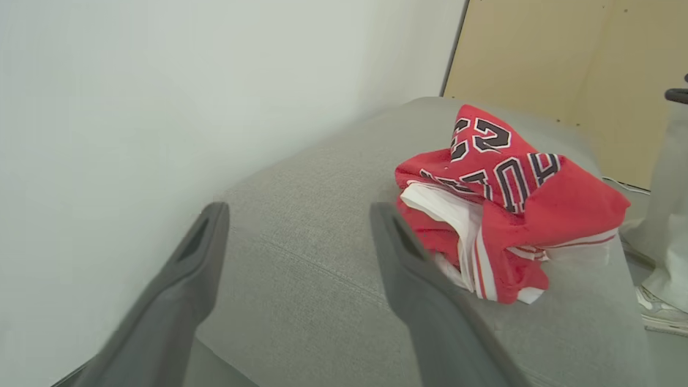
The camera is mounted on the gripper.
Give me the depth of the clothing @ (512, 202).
The depth is 344 millimeters.

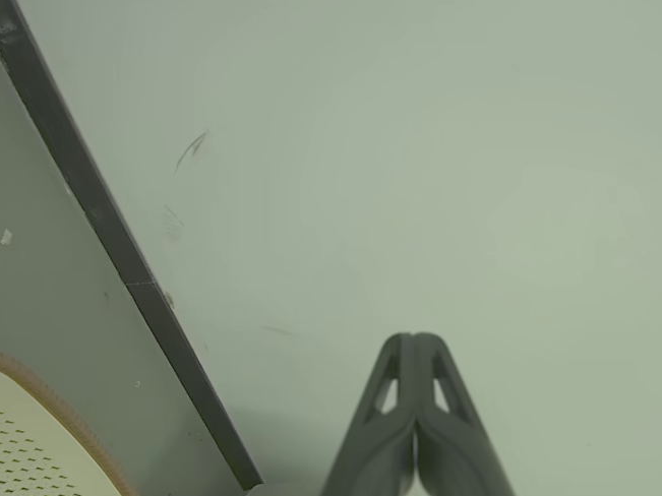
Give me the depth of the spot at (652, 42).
The depth is 397 millimeters.

